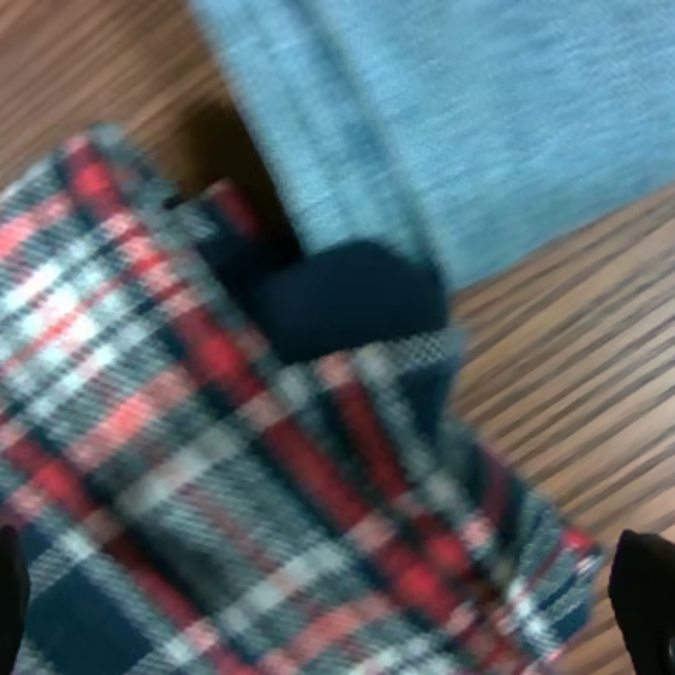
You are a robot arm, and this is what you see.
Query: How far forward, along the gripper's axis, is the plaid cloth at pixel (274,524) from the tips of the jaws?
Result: 0.2 in
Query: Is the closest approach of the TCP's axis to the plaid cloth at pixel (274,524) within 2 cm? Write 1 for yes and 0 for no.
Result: 1
